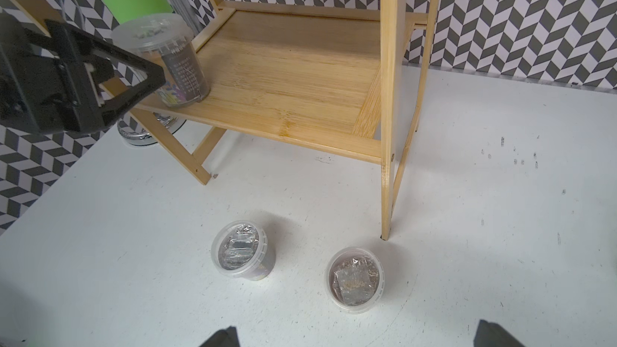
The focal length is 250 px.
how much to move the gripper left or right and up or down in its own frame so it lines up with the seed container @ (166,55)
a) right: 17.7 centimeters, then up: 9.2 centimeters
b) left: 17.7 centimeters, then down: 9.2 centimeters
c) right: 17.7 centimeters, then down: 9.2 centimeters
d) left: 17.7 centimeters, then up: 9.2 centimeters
d

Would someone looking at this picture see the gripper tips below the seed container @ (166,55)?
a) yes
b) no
a

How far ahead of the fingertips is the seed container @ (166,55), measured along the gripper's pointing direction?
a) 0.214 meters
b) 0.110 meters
a

